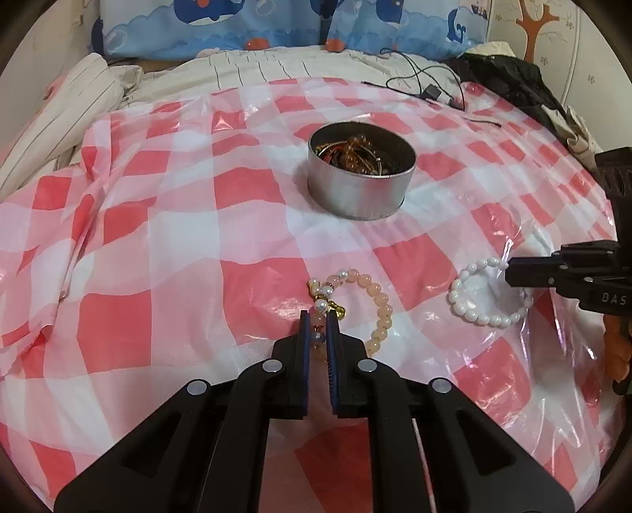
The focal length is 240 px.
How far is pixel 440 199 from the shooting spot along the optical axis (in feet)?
0.70

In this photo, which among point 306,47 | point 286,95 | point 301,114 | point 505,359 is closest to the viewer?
point 505,359

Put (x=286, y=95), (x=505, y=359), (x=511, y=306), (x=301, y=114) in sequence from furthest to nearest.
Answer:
1. (x=286, y=95)
2. (x=301, y=114)
3. (x=511, y=306)
4. (x=505, y=359)

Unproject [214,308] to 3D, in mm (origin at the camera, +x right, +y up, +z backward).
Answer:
(-52, -27, -118)

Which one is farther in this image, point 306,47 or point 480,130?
point 306,47

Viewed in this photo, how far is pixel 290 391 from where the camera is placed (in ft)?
0.24

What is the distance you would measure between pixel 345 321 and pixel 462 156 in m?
0.27

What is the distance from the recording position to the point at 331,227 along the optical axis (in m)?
0.19

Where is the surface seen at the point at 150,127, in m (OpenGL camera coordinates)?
(-0.267, 0.211, -0.286)

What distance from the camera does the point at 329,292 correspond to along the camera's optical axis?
0.484 ft

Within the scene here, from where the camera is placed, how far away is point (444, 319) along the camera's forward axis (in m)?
0.14

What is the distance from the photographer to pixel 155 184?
20.2cm

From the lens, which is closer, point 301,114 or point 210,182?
point 210,182

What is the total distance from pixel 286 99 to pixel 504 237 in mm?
379

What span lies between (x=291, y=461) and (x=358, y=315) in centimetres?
9.1

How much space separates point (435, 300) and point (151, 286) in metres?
0.19

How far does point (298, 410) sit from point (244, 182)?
0.18 m

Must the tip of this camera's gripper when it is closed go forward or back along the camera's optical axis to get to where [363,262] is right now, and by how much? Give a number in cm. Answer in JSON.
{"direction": "forward", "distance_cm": 4.1}

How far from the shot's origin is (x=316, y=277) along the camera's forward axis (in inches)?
6.00

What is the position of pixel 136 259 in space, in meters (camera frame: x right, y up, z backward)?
(-0.123, -0.002, -0.136)

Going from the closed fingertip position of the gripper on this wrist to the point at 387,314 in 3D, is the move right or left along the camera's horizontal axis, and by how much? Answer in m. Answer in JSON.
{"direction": "right", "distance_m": 0.046}

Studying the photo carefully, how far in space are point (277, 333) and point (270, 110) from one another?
0.35 m

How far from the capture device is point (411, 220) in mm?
206

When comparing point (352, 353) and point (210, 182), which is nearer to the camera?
point (352, 353)

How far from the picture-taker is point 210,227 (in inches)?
5.94

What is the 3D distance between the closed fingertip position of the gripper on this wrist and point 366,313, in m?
0.03

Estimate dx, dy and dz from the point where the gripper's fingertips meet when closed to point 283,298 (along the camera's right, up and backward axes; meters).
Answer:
(-0.017, 0.012, -0.005)
